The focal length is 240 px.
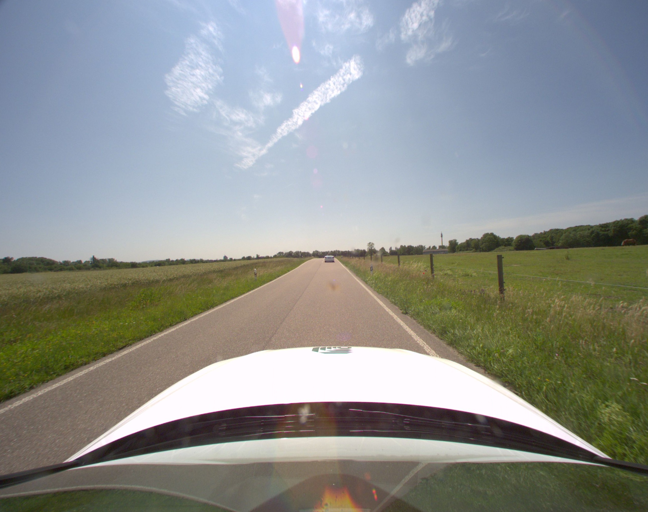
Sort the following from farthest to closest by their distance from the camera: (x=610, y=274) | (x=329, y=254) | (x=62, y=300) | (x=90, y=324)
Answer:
(x=329, y=254), (x=610, y=274), (x=62, y=300), (x=90, y=324)

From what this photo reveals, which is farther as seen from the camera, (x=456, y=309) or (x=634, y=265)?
(x=634, y=265)

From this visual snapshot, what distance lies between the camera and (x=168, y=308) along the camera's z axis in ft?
23.1

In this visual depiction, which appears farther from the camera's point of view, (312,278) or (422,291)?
(312,278)

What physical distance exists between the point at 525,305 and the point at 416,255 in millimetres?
45302

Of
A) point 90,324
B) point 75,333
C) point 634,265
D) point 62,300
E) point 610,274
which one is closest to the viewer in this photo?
point 75,333

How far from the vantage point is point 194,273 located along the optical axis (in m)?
18.8

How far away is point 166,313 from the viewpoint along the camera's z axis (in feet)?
20.8

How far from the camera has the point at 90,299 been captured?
954 centimetres

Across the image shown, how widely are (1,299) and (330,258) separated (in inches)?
1354

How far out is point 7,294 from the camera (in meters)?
9.22

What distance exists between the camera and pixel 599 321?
3.93m

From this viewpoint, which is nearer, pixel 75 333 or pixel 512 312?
pixel 512 312

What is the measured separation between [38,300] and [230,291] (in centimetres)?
670

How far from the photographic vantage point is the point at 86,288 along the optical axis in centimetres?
1071

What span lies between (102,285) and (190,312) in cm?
833

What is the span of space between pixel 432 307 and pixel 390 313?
1.02 meters

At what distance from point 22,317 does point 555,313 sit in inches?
554

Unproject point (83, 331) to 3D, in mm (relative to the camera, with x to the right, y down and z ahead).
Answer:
(-4805, 1490, 4761)

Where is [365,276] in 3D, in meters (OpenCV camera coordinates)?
(2.21, 1.25, 14.28)

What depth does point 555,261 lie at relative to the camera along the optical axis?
1902 cm

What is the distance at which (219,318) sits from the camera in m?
6.43

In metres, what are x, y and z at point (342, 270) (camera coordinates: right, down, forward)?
(1.22, 1.44, 21.76)
